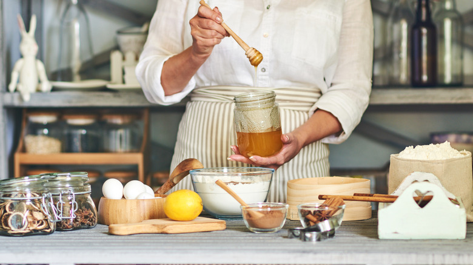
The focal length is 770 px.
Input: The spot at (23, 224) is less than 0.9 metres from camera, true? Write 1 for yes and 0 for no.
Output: 0
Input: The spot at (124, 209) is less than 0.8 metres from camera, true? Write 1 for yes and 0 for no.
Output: 0
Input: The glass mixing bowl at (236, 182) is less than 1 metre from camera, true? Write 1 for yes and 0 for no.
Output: 0
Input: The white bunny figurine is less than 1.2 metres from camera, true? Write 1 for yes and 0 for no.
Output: 0
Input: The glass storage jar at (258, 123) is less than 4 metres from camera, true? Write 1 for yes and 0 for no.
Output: 1
